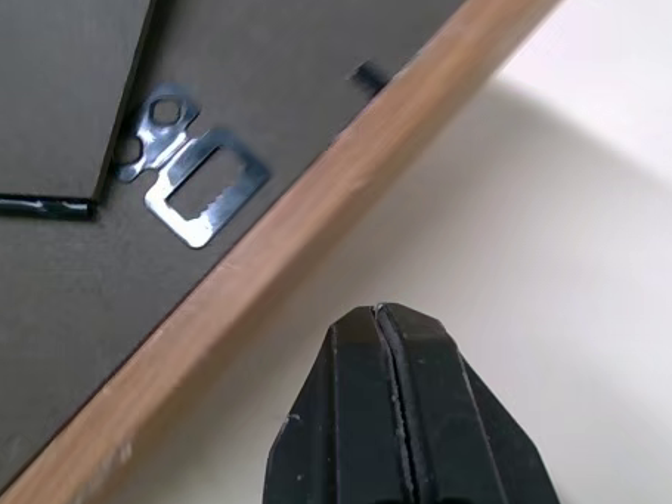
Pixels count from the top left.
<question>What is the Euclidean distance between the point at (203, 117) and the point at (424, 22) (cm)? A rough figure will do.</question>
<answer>5</answer>
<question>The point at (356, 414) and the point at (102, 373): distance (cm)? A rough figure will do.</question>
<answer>5</answer>
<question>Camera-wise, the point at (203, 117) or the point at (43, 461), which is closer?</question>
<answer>point at (43, 461)</answer>
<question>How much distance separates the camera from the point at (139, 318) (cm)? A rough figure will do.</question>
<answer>10</answer>
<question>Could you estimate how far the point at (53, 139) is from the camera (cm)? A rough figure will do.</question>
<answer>11</answer>
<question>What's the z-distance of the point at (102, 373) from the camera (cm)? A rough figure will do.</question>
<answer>10</answer>
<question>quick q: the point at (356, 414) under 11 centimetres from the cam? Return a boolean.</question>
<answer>True</answer>
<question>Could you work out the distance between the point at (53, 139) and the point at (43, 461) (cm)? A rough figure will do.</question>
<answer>6</answer>
